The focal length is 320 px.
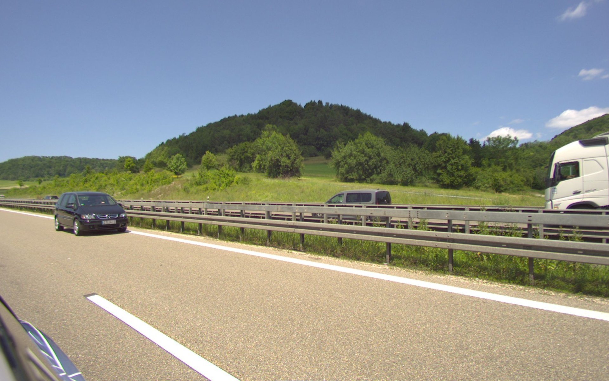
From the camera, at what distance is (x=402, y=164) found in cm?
6175

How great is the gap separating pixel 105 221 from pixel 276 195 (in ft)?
96.4

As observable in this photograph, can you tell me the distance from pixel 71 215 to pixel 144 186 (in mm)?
67662

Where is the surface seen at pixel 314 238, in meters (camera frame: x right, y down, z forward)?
(0.40, 1.32, 8.69)

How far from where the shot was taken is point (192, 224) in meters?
14.1

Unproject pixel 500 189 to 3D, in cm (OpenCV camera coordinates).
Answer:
(3561, -7, 5611)

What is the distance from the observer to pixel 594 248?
15.3ft

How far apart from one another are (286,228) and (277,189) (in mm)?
36456

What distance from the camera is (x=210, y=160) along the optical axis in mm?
64871

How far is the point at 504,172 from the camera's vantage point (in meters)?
59.5

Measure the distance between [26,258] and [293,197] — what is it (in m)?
32.0

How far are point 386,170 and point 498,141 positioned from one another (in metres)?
21.5

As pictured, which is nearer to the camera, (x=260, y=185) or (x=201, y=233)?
(x=201, y=233)

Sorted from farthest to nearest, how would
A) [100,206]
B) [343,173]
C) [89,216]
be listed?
[343,173] > [100,206] > [89,216]

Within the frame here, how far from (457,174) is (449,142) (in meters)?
6.74

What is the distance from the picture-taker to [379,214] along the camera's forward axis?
7151 mm

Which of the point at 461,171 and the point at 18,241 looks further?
the point at 461,171

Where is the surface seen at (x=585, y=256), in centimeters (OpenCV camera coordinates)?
(422, 97, 468)

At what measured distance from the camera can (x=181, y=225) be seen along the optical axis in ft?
43.9

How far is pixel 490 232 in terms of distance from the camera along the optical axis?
6491 millimetres

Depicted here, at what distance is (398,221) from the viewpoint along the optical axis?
7.96 meters

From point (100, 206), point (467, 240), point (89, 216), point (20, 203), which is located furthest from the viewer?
point (20, 203)
